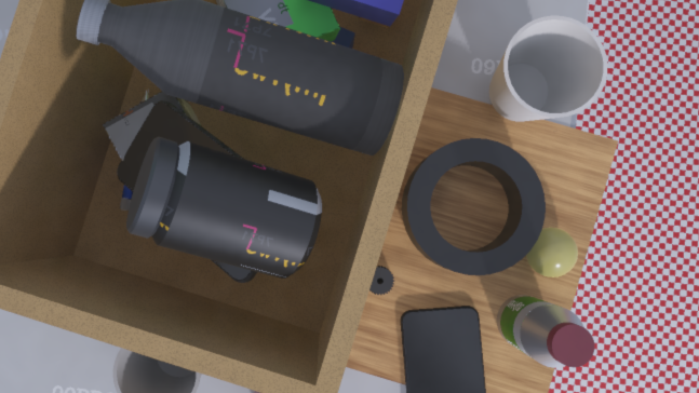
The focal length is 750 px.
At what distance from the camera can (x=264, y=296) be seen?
66.7 centimetres

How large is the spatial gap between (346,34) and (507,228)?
0.718 feet

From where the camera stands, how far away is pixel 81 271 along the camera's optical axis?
23.24 inches

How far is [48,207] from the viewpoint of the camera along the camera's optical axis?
568mm

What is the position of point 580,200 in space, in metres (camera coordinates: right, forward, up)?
(0.206, 0.682, -0.003)

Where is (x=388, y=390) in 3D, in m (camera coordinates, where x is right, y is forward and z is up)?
(0.034, 0.672, -0.172)

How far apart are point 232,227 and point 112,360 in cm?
29.4

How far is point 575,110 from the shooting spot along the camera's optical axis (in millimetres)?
576

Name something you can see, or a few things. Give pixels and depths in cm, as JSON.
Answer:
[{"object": "cup", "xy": [549, 70], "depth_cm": 66.6}, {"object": "jar", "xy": [225, 208], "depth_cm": 44.1}, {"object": "ball", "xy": [553, 253], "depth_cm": 63.7}, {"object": "gear", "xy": [384, 283], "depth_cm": 65.3}]

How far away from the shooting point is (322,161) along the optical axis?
0.673m

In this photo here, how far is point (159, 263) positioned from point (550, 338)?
1.110 feet

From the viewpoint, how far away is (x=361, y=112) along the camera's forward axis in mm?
481

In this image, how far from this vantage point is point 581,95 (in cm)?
60.2

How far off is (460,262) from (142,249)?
281 mm

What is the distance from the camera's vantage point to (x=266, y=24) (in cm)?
47.8
